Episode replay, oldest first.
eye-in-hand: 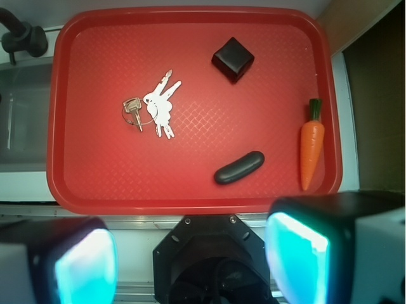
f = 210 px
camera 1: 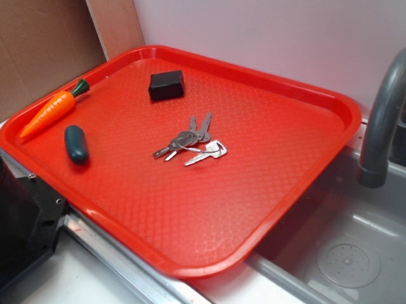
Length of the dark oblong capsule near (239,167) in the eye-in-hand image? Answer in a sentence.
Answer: The estimated length of the dark oblong capsule near (239,167) in the eye-in-hand image is 76 mm.
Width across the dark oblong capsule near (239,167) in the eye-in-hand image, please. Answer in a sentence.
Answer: From the image, the width of the dark oblong capsule near (239,167) in the eye-in-hand image is estimated at 25 mm.
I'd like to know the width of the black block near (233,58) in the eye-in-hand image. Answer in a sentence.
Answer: The estimated width of the black block near (233,58) in the eye-in-hand image is 49 mm.
